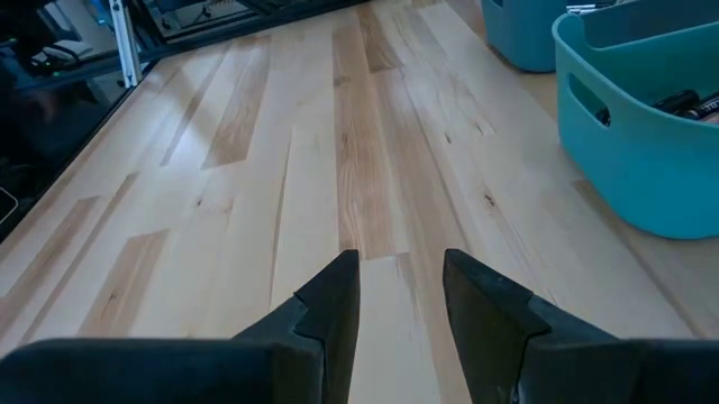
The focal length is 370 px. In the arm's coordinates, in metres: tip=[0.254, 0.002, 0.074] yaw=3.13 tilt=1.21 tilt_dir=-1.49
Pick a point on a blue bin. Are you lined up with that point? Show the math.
Blue bin: at (637, 49)
Going straight down, the gripper lands at: (428, 385)
Error right in the picture ≈ 0.167 m
Error up in the picture ≈ 0.180 m
Picture right, in the arm's axes = (cos(yaw), sin(yaw)) = (cos(3.13), sin(3.13)) = (-1.000, 0.012)
Picture up, in the arm's axes = (-sin(yaw), cos(yaw)) = (-0.012, -1.000)
Move = error right × picture right + error up × picture up = 0.167 × (-1.000, 0.012) + 0.180 × (-0.012, -1.000) = (-0.169, -0.178) m
New position = tip + move = (0.254, 0.002) + (-0.169, -0.178) = (0.085, -0.176) m
Distance to move = √((-0.169)² + (-0.178)²) = 0.245 m
Lined up (within 0.02 m)? 0.245 ≥ 0.02, so no
